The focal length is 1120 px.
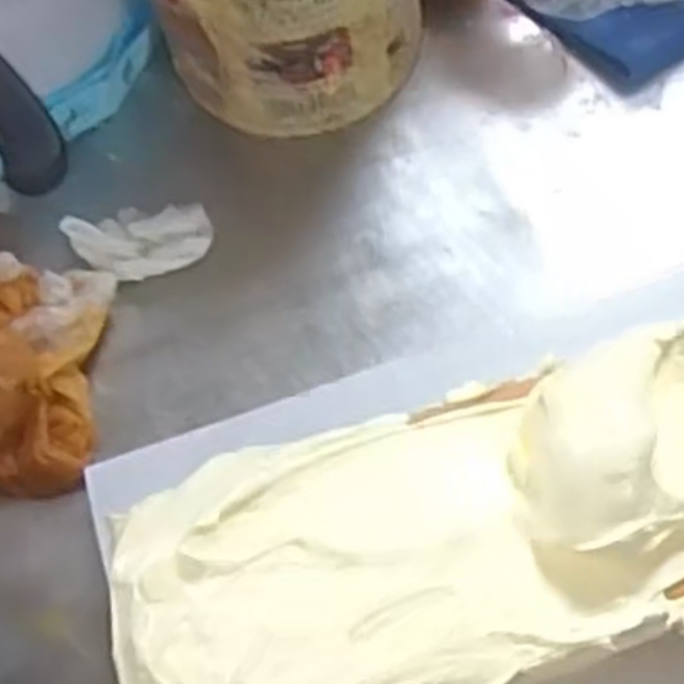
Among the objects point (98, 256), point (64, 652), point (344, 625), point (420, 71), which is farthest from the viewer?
point (420, 71)

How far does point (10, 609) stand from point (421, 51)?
36.9 centimetres

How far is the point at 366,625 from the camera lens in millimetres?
423

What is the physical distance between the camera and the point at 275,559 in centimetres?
43.4

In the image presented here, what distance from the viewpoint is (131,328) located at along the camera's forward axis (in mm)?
587

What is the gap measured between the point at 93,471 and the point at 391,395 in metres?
0.147

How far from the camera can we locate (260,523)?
0.439 meters

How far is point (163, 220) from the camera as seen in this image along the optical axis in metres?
0.586

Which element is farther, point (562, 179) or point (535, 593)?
point (562, 179)

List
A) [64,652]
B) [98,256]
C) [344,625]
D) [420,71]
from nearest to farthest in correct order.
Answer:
[344,625], [64,652], [98,256], [420,71]

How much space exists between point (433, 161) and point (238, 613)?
28.6 cm

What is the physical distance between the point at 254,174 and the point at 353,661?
298 millimetres

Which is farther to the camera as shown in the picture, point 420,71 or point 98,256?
point 420,71

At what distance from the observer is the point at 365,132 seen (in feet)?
2.041

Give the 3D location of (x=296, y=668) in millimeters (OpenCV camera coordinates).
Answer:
(-16, 121, 417)

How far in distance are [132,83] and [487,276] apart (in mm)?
227

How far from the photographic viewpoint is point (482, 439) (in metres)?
0.449

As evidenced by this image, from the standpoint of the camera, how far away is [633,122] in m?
0.612

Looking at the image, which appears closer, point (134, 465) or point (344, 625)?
point (344, 625)

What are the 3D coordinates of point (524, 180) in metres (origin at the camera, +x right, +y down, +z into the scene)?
(0.099, -0.087, 0.596)

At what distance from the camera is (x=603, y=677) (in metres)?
0.483

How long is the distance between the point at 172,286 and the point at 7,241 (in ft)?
0.307

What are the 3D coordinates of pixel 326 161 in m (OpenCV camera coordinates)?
(-0.009, -0.100, 0.620)
